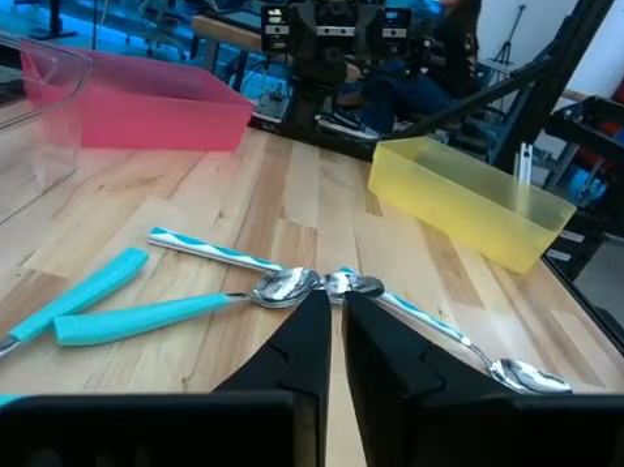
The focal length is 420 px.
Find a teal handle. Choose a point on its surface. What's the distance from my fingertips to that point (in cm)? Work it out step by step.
Where the fingertips would meet: pixel (336, 310), depth ≈ 11.0 cm
Teal handle: pixel (105, 282), depth ≈ 28.0 cm
Ahead = object depth − fingertip depth = 28.0 − 11.0 = 17.0 cm
Right of the fingertips ≈ -13.7 cm
Down from the fingertips ≈ 1.2 cm
Distance = √(ahead² + right² + down²) = √(17.0² + (-13.7)² + 1.2²) = 21.9 cm
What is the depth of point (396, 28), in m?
0.51
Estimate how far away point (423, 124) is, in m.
0.69
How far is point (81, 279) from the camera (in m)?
0.29
